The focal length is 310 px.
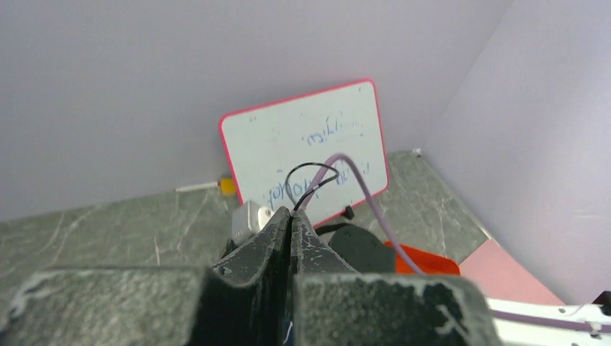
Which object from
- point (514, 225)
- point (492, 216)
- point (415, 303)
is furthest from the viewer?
point (492, 216)

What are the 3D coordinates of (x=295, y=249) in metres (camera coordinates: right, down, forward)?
(-0.003, 0.022, 0.092)

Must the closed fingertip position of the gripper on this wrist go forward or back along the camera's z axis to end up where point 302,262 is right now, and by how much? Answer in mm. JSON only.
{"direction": "back", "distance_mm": 68}

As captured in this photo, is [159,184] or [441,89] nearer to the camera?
[159,184]

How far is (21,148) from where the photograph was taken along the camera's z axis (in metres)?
0.542

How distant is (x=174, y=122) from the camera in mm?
630

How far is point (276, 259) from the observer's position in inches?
3.40

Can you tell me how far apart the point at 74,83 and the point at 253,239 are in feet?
1.863

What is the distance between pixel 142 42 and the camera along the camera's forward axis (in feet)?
1.651

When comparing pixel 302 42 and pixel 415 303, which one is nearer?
pixel 415 303

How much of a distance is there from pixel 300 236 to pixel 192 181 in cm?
71.3

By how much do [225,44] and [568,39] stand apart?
738mm

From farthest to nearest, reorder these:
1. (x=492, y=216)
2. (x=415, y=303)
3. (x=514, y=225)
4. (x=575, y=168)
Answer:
(x=492, y=216) → (x=514, y=225) → (x=575, y=168) → (x=415, y=303)

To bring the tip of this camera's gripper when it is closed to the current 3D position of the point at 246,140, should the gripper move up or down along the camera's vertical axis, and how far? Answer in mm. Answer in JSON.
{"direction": "up", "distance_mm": 85}

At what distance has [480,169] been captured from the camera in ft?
2.997

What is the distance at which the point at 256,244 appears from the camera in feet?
0.314

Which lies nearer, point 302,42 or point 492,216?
point 302,42

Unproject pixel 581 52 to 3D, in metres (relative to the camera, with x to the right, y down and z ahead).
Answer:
(0.595, -0.262, 0.663)

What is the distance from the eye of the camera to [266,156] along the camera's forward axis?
639mm

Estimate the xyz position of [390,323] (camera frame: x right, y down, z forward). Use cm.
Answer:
(0.8, 1.5, 3.1)

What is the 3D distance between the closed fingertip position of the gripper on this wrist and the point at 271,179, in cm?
50.8

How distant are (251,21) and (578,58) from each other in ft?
2.290

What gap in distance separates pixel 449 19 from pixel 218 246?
74.6cm

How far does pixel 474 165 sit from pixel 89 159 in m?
0.989

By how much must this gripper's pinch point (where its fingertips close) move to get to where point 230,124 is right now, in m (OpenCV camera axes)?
(-0.135, -0.113, 0.438)

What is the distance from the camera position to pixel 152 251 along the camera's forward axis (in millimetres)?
634

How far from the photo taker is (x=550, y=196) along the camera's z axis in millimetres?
758
